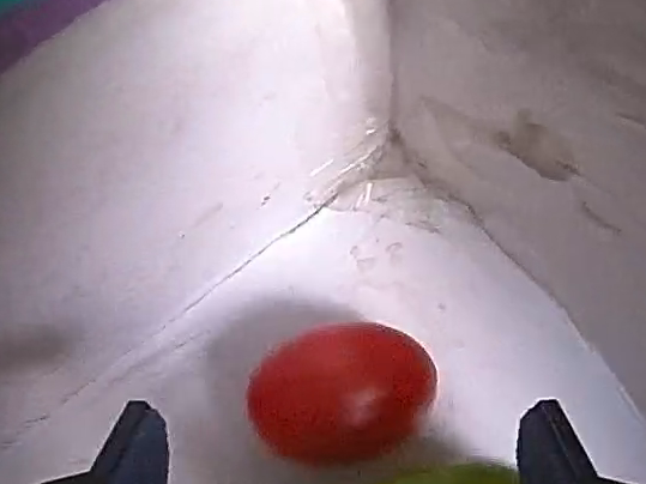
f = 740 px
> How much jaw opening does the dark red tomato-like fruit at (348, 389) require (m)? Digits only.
0.043
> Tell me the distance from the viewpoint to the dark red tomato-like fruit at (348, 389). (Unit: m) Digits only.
0.160
